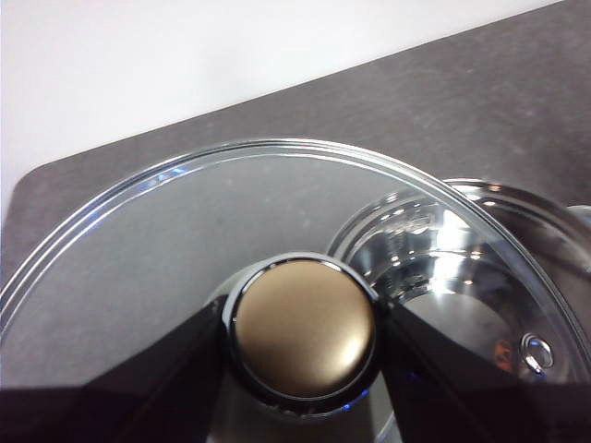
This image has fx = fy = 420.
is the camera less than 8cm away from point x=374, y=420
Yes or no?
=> no
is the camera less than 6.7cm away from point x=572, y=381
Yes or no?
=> no
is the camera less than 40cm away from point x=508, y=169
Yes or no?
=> no
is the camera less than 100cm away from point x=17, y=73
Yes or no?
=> yes
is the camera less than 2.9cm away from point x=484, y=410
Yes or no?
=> no
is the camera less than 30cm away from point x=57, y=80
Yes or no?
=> no
